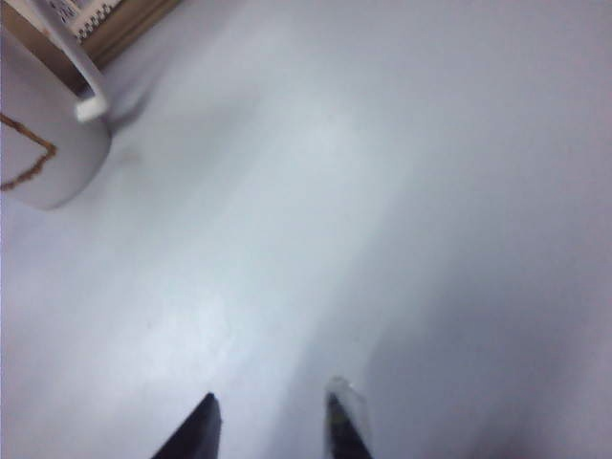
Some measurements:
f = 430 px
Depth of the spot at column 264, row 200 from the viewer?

195 mm

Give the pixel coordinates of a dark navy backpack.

Not visible

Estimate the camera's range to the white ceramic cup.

244 mm

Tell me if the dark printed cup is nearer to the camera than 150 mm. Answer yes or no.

Not found

